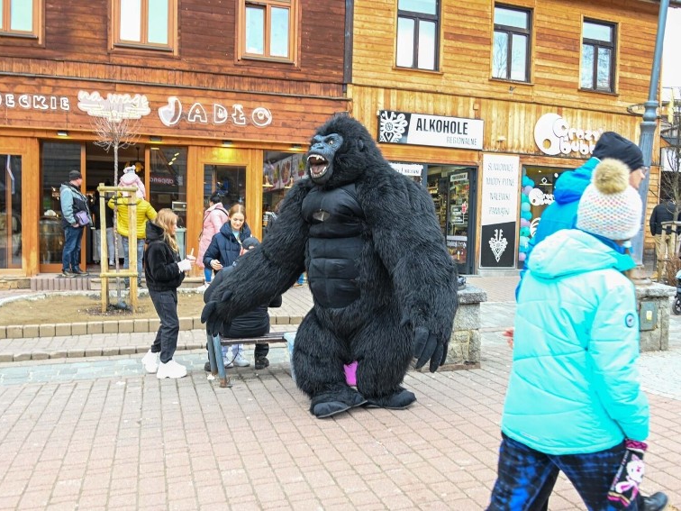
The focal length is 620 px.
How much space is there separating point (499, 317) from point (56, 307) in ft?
22.6

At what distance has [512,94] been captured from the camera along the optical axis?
15404 mm

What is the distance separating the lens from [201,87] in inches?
509

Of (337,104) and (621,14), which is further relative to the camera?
(621,14)

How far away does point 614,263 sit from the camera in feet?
7.38

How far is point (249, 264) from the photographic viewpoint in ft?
16.6

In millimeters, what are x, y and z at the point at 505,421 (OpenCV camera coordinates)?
(649, 651, 2446)

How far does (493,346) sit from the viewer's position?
777cm

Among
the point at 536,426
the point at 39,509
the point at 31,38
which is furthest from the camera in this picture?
the point at 31,38

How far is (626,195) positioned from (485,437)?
259cm

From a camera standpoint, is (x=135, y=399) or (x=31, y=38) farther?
(x=31, y=38)

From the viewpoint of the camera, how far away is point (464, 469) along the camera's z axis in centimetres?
380

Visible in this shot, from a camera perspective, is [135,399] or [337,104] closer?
[135,399]

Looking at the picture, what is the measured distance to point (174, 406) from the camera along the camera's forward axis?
5.14 metres

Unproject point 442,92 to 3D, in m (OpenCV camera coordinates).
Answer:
(2.43, -3.88, 14.80)

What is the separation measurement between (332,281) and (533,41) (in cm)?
1310

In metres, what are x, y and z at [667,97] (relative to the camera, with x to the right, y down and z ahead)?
(12.61, -6.09, 24.10)

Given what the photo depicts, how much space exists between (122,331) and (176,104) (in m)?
6.15

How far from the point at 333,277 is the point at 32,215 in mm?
9868

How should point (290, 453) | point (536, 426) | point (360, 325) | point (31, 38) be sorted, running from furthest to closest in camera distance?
point (31, 38)
point (360, 325)
point (290, 453)
point (536, 426)

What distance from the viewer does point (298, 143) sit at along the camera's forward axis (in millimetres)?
13733

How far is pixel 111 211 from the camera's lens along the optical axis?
14664 mm

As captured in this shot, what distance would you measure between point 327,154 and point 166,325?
2.63 m
